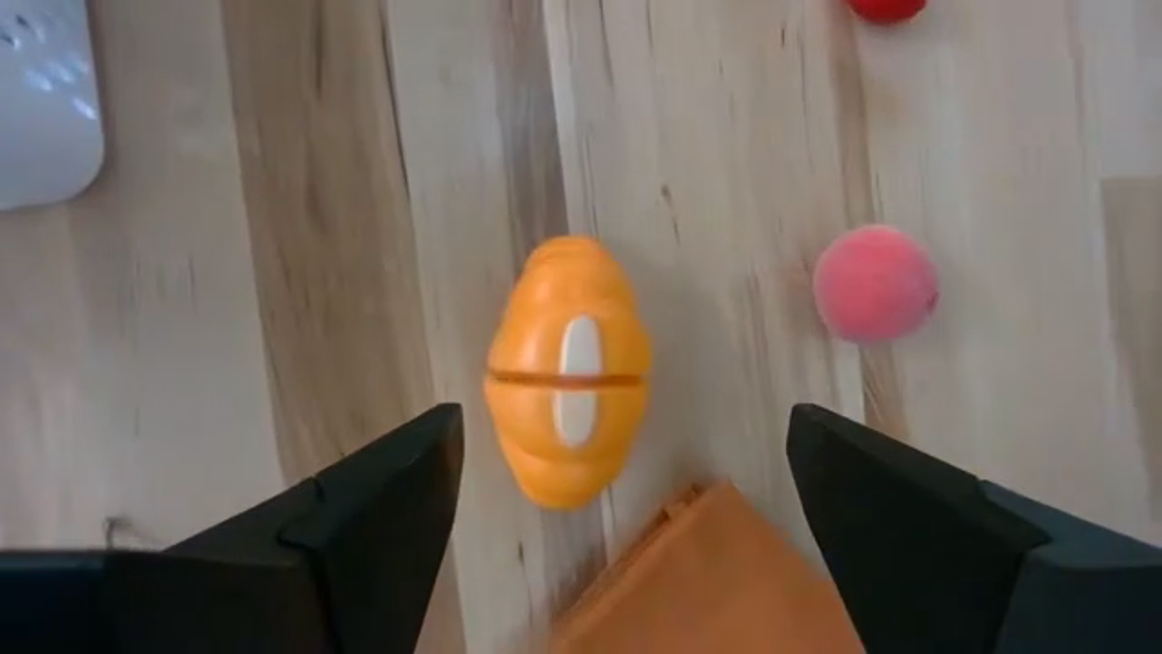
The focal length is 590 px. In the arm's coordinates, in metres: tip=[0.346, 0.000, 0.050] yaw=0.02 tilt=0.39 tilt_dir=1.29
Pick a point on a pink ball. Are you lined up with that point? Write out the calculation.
Pink ball: at (877, 287)
Spot straight below the gripper: (612, 415)
Error right in the image ≈ 0.076 m
Error up in the image ≈ 0.031 m
Image right, in the arm's axes = (cos(yaw), sin(yaw)) = (cos(0.02), sin(0.02)) = (1.000, 0.020)
Image up, in the arm's axes = (-sin(yaw), cos(yaw)) = (-0.020, 1.000)
Move = error right × image right + error up × image up = 0.076 × (1.000, 0.020) + 0.031 × (-0.020, 1.000) = (0.075, 0.033) m
Target = tip + move = (0.346, 0.000) + (0.075, 0.033) = (0.421, 0.033) m
Length of the move = √(0.075² + 0.033²) = 0.082 m
Lined up (within 0.02 m)? 0.082 ≥ 0.02, so no
